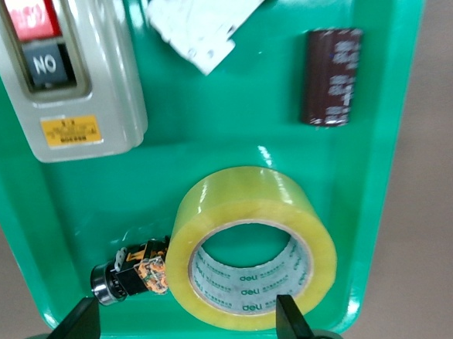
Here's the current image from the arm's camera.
In this image, how far are the gripper's fingertips from the green tray near column 190, row 146? 10.3 cm
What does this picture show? A tray seen from above holds a roll of tape, a switch box, a small cylinder with printed text, a small camera-like module and a flat piece with holes, with two gripper fingertips at the bottom edge.
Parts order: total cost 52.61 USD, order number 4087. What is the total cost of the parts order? 52.61 USD
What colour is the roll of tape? The roll of tape is yellow.
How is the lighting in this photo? Bright, with some shiny reflections
